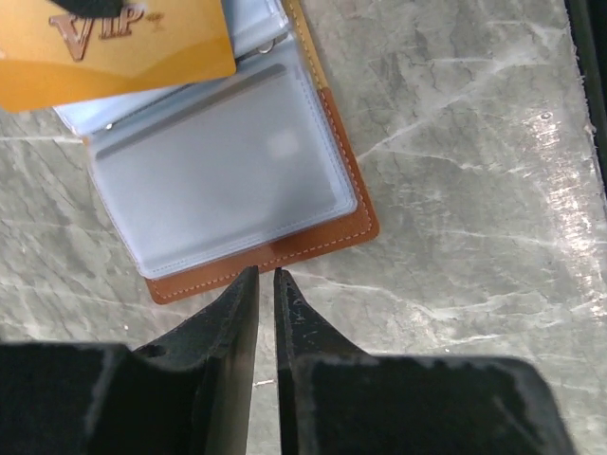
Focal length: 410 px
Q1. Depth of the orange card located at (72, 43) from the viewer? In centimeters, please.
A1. 12.4

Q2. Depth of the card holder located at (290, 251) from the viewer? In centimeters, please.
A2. 16.1

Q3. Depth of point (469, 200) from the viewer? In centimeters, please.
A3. 15.0

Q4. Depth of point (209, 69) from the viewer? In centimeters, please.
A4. 13.8

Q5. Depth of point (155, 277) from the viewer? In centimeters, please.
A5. 17.1

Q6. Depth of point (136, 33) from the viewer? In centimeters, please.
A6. 12.5

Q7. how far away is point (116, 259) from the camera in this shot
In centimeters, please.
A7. 18.6

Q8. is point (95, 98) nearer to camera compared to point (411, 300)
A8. yes

